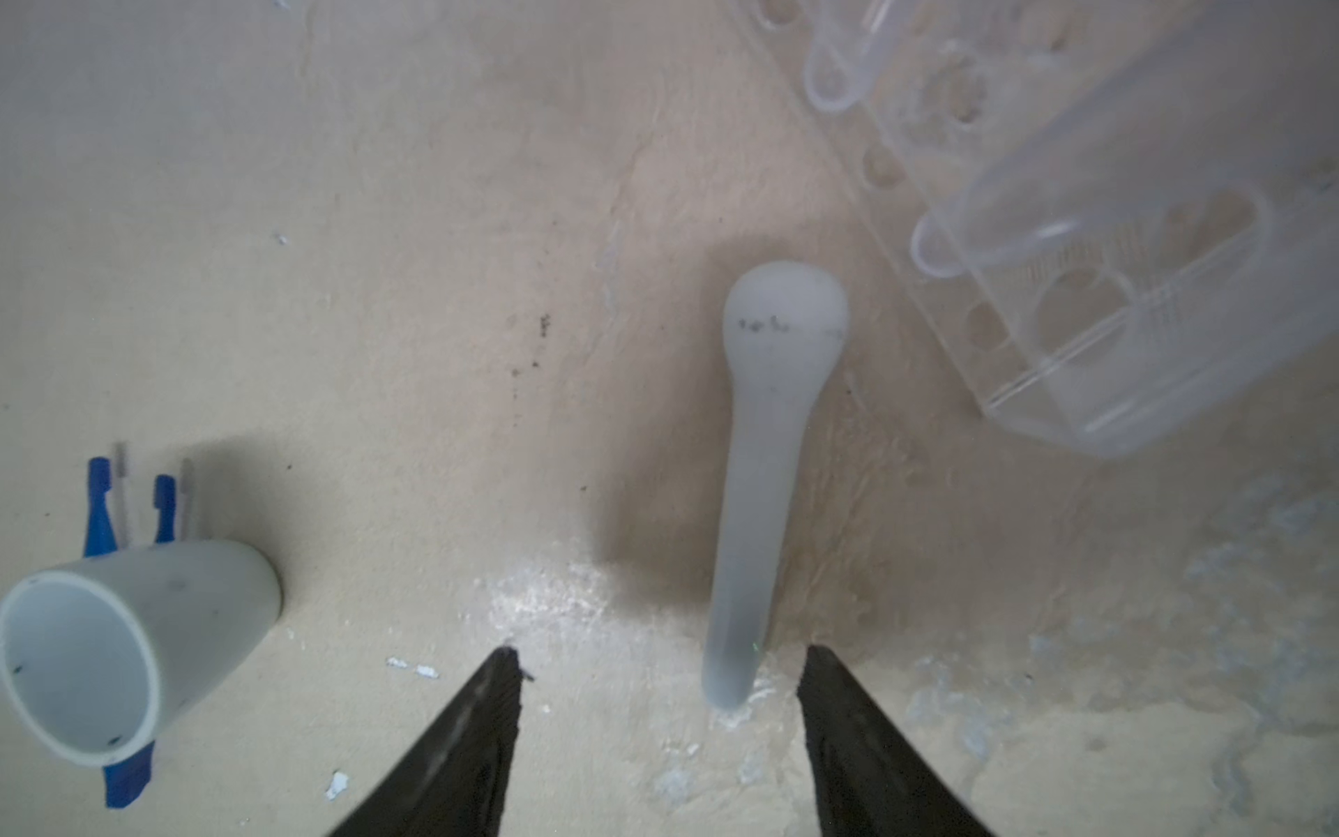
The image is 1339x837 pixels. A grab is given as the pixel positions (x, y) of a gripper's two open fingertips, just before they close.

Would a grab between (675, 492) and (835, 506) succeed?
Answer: Yes

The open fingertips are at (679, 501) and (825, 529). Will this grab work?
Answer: Yes

